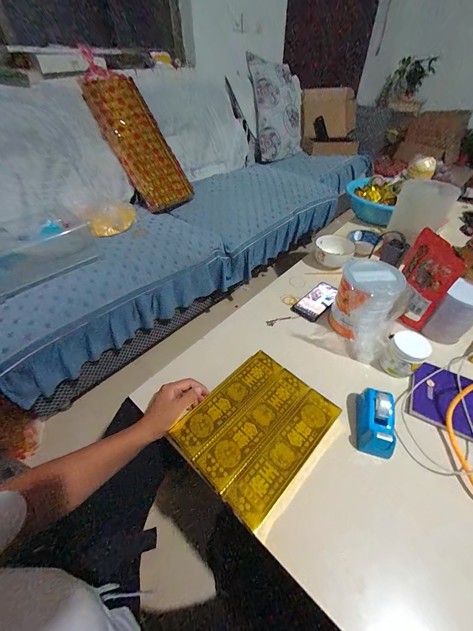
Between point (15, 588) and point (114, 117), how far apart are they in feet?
5.450

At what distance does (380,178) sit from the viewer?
3.776ft

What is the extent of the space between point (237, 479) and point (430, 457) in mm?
347

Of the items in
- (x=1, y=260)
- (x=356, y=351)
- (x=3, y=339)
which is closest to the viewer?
(x=356, y=351)

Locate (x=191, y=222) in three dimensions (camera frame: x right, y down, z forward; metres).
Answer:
(-0.228, -0.473, 1.332)

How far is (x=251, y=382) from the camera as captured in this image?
0.539 metres

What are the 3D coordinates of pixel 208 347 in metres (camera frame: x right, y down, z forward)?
(-0.070, 0.079, 0.651)

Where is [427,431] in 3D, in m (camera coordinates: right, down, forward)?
(0.361, 0.220, 0.499)

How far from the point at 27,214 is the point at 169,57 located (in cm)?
117.7

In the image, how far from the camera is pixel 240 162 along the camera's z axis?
1.944 metres

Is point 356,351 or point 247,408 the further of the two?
point 356,351

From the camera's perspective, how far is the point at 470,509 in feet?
1.352

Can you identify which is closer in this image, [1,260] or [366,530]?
[366,530]

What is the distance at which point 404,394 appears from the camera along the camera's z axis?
545mm

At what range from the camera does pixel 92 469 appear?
0.403 meters

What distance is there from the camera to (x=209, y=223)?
130.2 cm

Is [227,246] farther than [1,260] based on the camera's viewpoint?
Yes

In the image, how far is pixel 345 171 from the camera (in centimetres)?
207.1

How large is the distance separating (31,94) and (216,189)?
0.831 metres

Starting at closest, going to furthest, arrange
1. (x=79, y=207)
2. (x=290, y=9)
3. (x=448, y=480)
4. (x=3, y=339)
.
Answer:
(x=448, y=480) < (x=3, y=339) < (x=79, y=207) < (x=290, y=9)

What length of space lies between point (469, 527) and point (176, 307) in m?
1.076

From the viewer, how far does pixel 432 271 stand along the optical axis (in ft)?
1.977

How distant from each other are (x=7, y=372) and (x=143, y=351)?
0.490 meters
